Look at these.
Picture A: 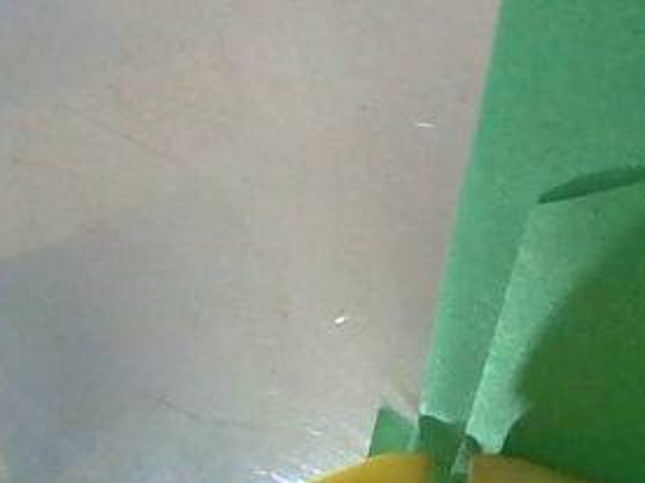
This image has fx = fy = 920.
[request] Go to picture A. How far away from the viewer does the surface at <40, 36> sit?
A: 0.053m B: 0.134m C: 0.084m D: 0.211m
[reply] B
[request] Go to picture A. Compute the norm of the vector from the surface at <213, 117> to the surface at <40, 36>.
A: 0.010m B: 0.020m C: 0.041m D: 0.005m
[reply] C
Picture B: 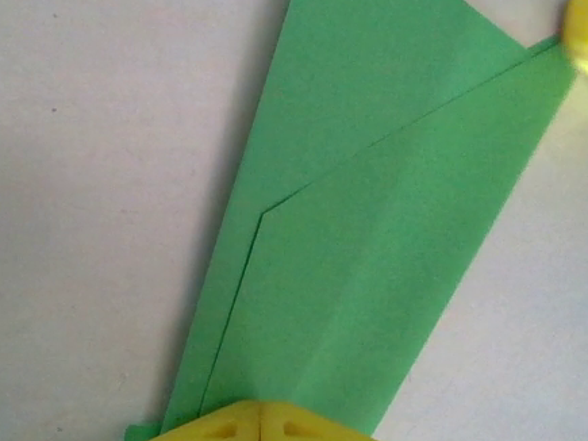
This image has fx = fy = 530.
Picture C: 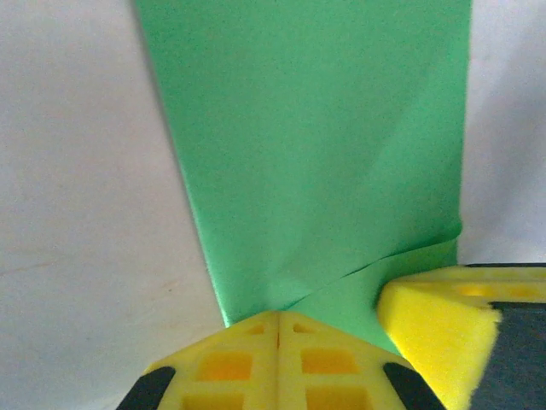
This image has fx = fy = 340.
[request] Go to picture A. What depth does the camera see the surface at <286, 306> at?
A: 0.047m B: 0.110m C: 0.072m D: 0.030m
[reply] B
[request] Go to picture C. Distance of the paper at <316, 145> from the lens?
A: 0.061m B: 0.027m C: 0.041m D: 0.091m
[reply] D
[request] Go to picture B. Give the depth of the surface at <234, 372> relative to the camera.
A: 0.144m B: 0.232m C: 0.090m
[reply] C
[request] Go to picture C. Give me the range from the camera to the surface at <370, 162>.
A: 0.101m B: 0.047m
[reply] A
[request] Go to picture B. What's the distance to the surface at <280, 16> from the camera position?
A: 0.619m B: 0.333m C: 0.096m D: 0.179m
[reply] C
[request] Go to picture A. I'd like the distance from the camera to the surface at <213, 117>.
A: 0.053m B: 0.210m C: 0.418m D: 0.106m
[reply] D
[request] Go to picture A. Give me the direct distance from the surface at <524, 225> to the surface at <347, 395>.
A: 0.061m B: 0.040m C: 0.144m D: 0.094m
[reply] B
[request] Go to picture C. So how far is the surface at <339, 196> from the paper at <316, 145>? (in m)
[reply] 0.018m
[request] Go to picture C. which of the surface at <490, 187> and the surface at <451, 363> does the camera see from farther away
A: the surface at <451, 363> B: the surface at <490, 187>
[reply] B
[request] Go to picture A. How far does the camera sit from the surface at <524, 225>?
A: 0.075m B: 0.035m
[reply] A
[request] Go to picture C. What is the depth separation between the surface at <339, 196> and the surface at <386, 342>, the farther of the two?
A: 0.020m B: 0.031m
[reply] B
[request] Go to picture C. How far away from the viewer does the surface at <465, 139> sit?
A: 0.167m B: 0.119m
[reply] B
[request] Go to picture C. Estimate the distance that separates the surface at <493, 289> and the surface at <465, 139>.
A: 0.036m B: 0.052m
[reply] B
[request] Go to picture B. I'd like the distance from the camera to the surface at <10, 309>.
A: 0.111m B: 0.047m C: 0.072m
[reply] C
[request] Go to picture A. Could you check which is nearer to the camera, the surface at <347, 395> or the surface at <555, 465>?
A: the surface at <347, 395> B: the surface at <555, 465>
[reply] B
